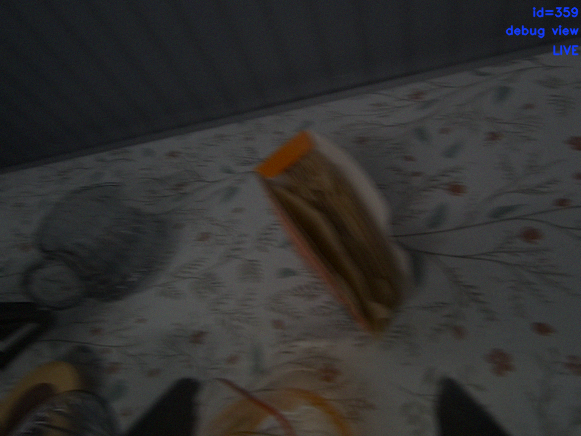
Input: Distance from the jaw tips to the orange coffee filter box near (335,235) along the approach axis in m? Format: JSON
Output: {"answer_m": 0.14}
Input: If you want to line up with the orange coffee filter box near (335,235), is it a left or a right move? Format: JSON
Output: {"answer": "right"}
